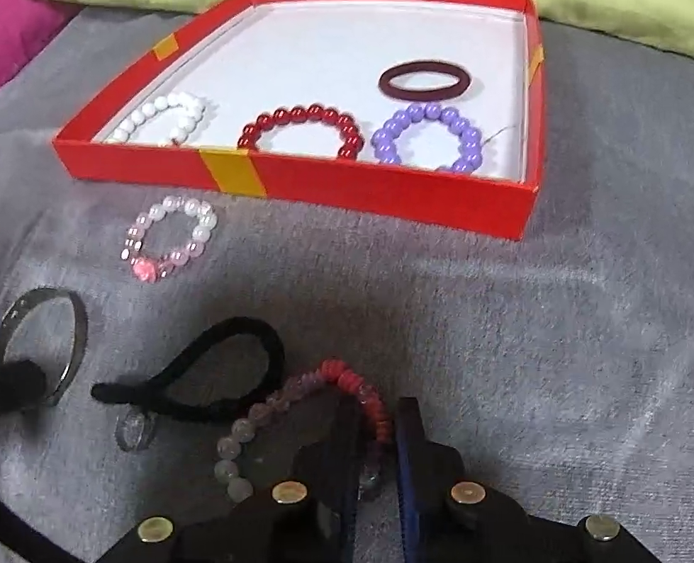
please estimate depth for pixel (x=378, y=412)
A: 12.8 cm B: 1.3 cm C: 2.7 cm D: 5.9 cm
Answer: A
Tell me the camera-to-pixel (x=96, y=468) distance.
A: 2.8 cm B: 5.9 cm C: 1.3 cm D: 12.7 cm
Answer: D
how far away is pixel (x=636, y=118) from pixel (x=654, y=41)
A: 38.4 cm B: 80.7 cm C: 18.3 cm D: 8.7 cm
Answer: C
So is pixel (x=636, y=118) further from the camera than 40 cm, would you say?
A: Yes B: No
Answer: B
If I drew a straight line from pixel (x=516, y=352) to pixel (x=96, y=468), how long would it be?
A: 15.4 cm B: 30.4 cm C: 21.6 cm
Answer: A
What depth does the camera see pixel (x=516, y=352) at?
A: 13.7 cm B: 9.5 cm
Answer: A
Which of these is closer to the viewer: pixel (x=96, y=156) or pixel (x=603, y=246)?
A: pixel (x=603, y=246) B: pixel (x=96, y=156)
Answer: A
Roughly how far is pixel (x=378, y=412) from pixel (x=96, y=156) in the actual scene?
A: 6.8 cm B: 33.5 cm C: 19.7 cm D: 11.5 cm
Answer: C
